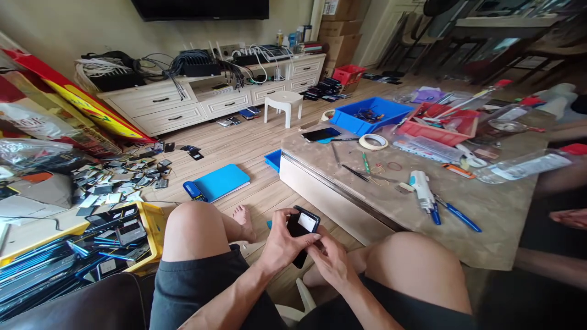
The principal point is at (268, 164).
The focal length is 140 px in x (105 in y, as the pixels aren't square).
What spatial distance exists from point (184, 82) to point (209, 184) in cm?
96.7

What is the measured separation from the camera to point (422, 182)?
0.430 m

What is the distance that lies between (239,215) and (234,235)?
28.7 cm

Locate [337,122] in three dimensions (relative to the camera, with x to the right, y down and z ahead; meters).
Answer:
(0.321, -0.264, 0.670)

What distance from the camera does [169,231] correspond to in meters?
0.294

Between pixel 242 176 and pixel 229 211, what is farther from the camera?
pixel 242 176

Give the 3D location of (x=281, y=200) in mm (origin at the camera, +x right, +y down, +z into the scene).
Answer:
(67, 276, 840)

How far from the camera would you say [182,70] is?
987 mm

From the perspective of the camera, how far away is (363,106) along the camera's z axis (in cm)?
73.6

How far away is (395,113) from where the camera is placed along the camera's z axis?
2.152ft

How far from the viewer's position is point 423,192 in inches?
16.17

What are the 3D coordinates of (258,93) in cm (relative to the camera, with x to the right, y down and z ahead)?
(-10.8, -94.6, 141.8)

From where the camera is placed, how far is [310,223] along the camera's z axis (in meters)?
0.306

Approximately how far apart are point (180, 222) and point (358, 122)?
73.0cm

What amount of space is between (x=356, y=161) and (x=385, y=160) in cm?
10.8

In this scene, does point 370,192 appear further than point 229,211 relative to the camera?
No

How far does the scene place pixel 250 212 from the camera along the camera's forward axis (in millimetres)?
773

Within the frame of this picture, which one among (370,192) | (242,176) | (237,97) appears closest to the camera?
(370,192)

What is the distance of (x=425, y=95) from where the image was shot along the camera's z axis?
0.798 m

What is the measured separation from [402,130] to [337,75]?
62.16 inches

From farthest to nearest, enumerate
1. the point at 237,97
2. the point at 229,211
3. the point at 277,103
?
the point at 237,97
the point at 277,103
the point at 229,211

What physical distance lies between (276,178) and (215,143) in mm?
676

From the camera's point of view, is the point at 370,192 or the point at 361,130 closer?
the point at 370,192
